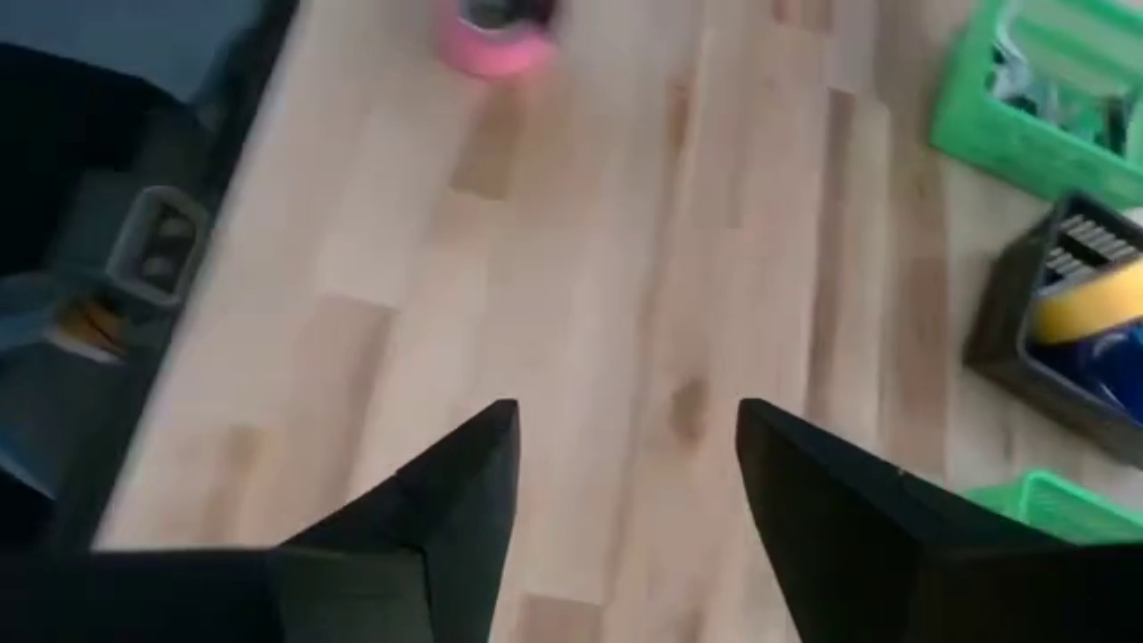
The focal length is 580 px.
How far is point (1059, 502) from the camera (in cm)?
27.5
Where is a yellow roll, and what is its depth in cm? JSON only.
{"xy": [1093, 304], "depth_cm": 29.8}
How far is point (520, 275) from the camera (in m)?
0.308
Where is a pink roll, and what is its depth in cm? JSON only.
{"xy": [497, 38], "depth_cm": 32.4}
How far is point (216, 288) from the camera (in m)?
0.281
